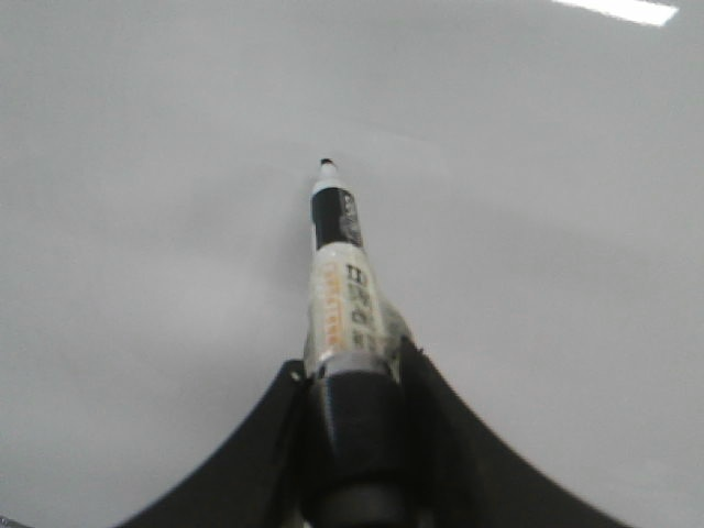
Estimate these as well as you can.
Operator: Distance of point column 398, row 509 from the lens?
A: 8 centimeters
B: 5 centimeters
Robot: A
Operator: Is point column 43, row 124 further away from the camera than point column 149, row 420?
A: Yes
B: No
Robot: B
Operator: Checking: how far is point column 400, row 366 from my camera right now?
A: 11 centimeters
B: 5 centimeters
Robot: A
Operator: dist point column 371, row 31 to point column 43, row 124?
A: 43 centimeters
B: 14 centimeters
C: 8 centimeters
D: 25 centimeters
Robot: B
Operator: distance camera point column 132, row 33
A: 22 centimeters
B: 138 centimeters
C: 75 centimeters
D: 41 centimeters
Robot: A
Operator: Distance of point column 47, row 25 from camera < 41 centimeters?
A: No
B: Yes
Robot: B
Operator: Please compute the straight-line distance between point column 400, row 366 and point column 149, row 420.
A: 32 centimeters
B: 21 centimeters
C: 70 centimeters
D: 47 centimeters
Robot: B
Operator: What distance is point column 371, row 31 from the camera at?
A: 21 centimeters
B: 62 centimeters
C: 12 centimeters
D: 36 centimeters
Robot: A
